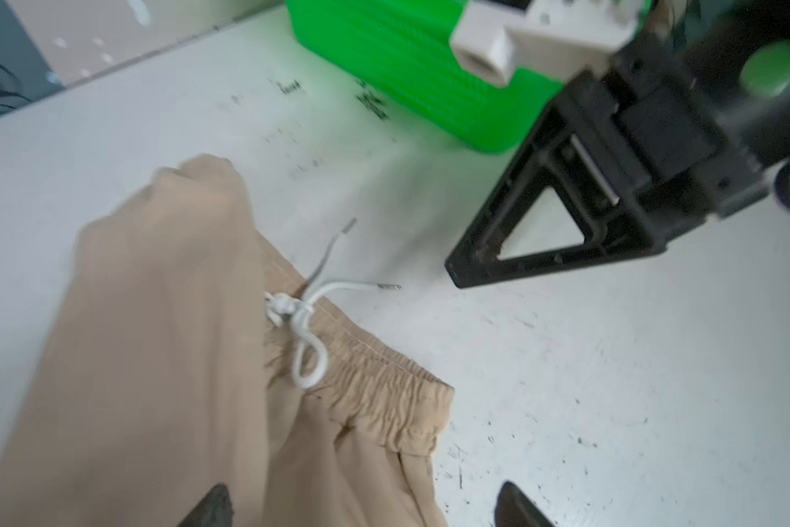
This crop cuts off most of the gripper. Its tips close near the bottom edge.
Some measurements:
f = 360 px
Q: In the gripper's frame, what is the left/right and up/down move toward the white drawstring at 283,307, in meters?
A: It's 0.050 m left and 0.029 m down in the gripper's frame.
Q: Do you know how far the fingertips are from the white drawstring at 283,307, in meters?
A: About 0.163 m straight-line.
